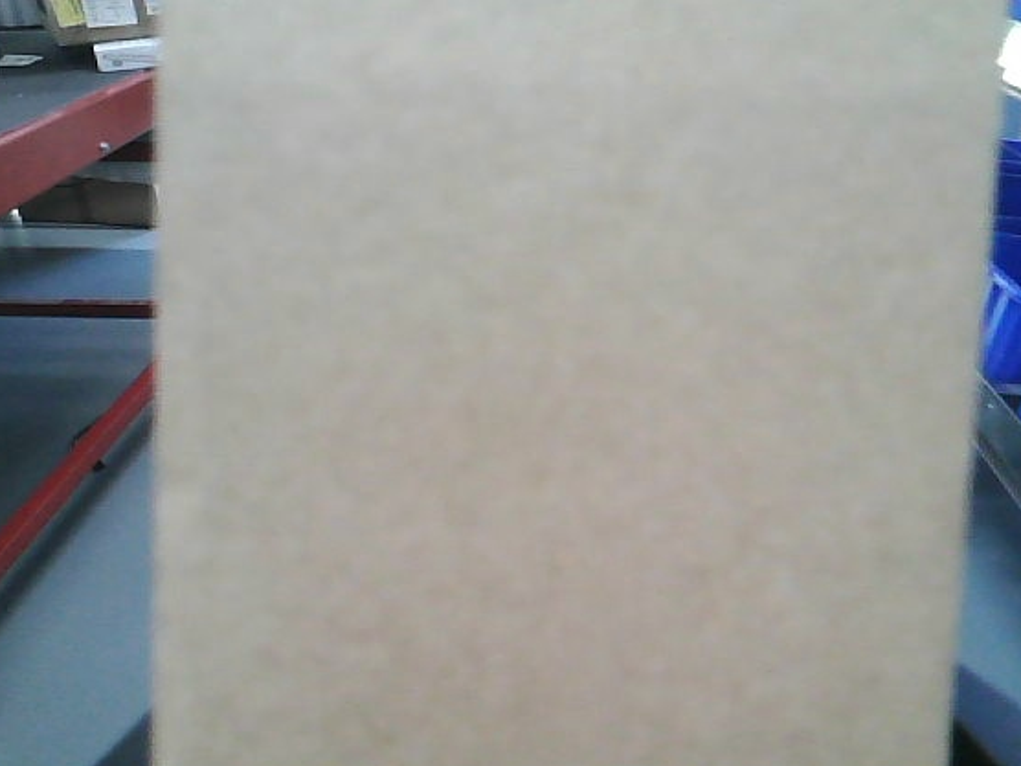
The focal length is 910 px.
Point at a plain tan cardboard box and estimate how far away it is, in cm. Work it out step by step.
Position in the image: (570, 307)
Edges: (160, 437), (966, 437)
Size in the image = 966 - 160 = 806 px
True size ~ 5.6 cm
Distance from the camera = focal length * true size / size in the image = 910 * 5.6 / 806 = 6.3 cm
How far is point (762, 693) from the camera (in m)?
0.065
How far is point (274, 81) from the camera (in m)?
0.062
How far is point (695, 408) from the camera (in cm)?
6.3
